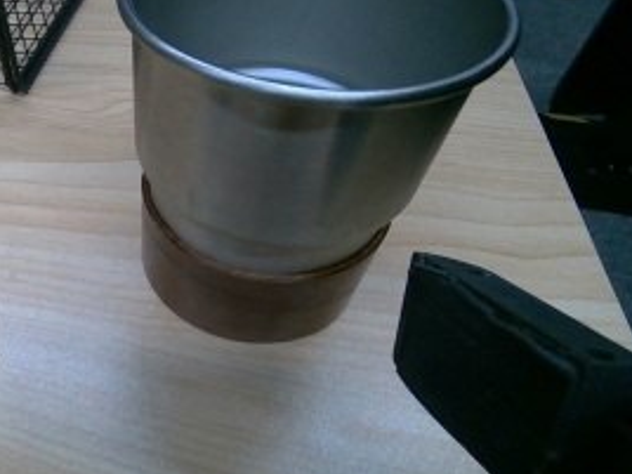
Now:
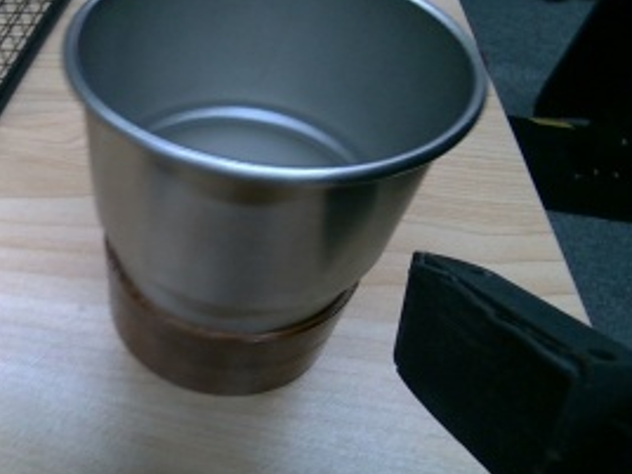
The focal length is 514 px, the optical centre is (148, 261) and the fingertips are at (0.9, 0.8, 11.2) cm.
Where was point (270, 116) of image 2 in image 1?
[301, 76]
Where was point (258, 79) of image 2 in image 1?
[291, 37]
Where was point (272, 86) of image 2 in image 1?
[305, 45]
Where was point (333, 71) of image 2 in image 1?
[364, 28]
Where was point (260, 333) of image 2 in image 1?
[294, 274]
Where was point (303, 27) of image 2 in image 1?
out of view
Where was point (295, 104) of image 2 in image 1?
[326, 64]
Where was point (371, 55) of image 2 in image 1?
[402, 9]
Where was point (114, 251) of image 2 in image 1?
[152, 199]
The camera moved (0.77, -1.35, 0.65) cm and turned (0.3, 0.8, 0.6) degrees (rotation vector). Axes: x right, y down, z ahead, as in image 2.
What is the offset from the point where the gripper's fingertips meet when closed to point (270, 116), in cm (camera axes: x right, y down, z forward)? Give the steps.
Match in image 1: (301, 76)
Lens distortion: small
Corrected for the turn = (301, 76) rotated by (-0.3, -0.8, -0.6) degrees = (291, 78)
Shift in y = 78 - 116 = -38 px
Pixels from centre = 78 - 261 = -183 px
Depth = (focal length * move down - pixels from centre * move ahead) / shift = (514 * (-1.35) - (-183) * 0.65) / (-38) = (-693.9 - (-118.95)) / (-38) = -574.95 / (-38) = 15.1 cm
Right of the camera = (x - centre x) * depth / focal length = (270 - 148) * 15.1 / 514 = 3.6 cm
Down from the camera = (y - centre y) * depth / focal length = (116 - 261) * 15.1 / 514 = -4.3 cm
From the fingertips = (right, down, depth) - fingertips = (3.6, -4.3, 15.1) - (0.9, 0.8, 11.2) = (2.7, -5.1, 3.9) cm
Between the fingers? no
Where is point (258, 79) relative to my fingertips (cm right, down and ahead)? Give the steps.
Match in image 1: (291, 37)
Lens distortion: small
Corrected for the turn = (291, 37) rotated by (-0.3, -0.8, -0.6) degrees = (281, 40)
Shift in y = 40 - 79 = -39 px
Pixels from centre = 40 - 261 = -221 px
Depth = (focal length * move down - pixels from centre * move ahead) / shift = (514 * (-1.35) - (-221) * 0.65) / (-39) = (-693.9 - (-143.65)) / (-39) = -550.25 / (-39) = 14.1 cm
Right of the camera = (x - centre x) * depth / focal length = (258 - 148) * 14.1 / 514 = 3.0 cm
Down from the camera = (y - centre y) * depth / focal length = (79 - 261) * 14.1 / 514 = -5.0 cm
From the fingertips = (right, down, depth) - fingertips = (3.0, -5.0, 14.1) - (0.9, 0.8, 11.2) = (2.1, -5.8, 2.9) cm
Between the fingers? no
